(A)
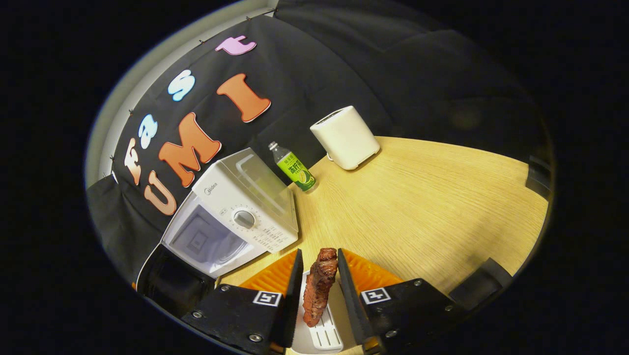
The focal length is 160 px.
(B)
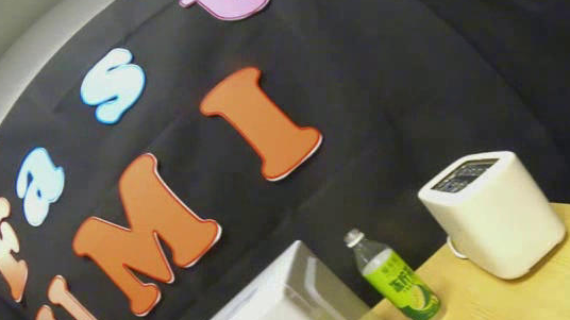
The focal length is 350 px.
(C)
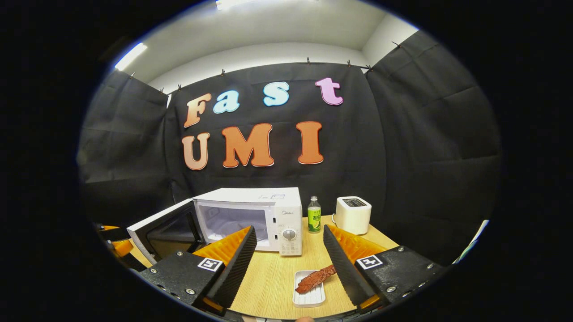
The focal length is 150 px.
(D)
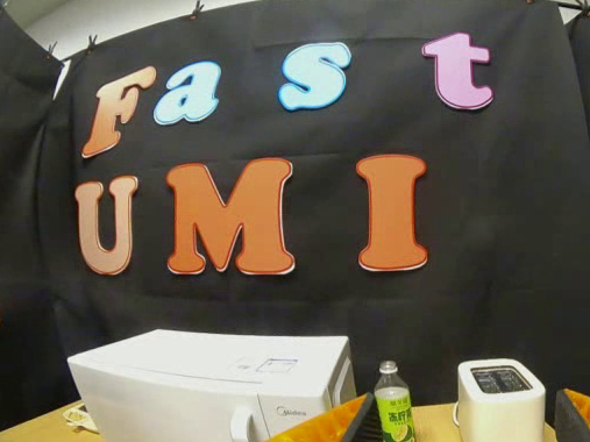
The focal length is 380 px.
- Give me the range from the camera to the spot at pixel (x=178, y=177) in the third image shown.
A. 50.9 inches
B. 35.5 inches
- B
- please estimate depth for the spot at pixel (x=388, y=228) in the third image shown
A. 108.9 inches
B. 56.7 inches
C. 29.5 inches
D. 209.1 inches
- C
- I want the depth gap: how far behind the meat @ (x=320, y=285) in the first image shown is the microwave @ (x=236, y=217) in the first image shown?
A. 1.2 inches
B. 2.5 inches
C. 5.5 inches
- C
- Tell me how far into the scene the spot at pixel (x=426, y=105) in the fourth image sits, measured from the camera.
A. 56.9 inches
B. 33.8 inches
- B
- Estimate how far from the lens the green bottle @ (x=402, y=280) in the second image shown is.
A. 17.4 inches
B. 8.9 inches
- A
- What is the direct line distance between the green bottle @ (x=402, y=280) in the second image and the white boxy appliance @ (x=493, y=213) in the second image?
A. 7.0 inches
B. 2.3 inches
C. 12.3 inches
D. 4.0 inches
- A
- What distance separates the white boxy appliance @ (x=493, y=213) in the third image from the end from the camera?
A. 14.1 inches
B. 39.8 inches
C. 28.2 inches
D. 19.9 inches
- A
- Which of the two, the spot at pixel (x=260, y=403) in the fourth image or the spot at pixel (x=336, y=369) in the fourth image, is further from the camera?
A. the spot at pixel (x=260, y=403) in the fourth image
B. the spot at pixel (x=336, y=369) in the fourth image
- B
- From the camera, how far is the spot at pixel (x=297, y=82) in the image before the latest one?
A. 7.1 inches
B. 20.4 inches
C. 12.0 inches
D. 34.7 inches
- D
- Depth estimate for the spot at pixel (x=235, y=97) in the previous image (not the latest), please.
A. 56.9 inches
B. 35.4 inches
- B
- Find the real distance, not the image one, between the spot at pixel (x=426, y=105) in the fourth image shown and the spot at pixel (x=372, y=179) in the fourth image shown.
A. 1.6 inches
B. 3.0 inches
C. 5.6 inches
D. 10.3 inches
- D
